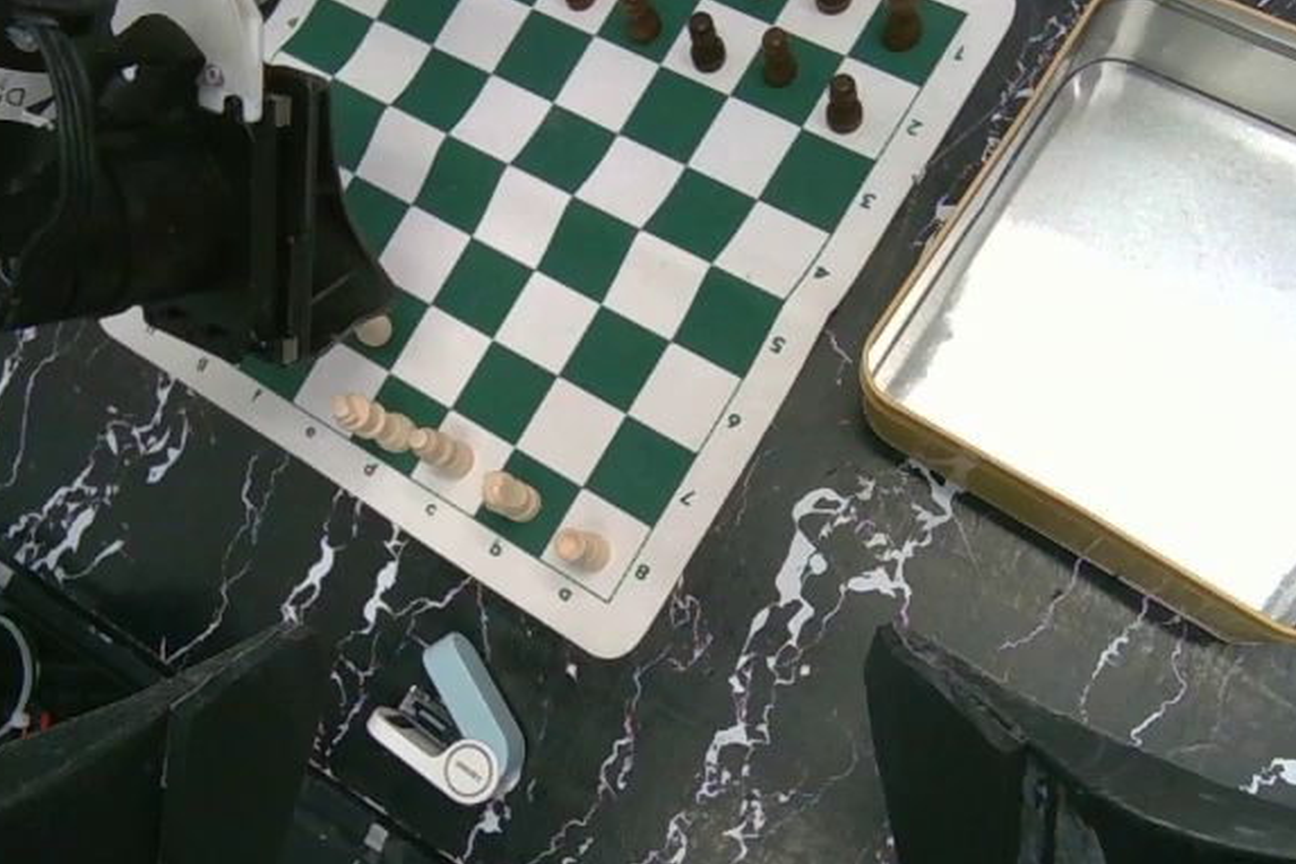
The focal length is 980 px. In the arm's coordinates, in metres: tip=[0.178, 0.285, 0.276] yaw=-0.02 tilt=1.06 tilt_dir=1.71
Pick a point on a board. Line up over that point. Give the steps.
Board: at (620, 211)
Going straight down, the gripper lands at: (788, 679)
Offset right in the image ≈ -0.067 m
Offset up in the image ≈ 0.209 m
Image right, in the arm's axes = (cos(yaw), sin(yaw)) = (cos(-0.02), sin(-0.02)) = (1.000, -0.020)
Image up, in the arm's axes = (-sin(yaw), cos(yaw)) = (0.020, 1.000)
Move = offset right × image right + offset up × image up = -0.067 × (1.000, -0.020) + 0.209 × (0.020, 1.000) = (-0.063, 0.210) m
Target = tip + move = (0.178, 0.285) + (-0.063, 0.210) = (0.115, 0.495) m
Length of the move = √((-0.063)² + 0.210²) = 0.219 m
Lined up to begin with (within 0.02 m)? 0.219 ≥ 0.02, so no
